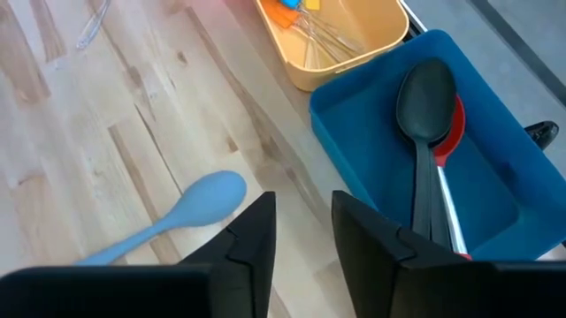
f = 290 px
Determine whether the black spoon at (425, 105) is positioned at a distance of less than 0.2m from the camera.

No.

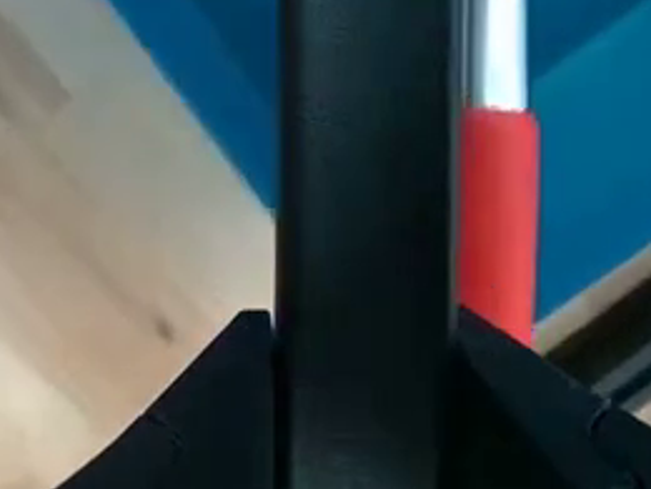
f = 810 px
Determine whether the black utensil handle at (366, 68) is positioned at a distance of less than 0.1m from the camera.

Yes.

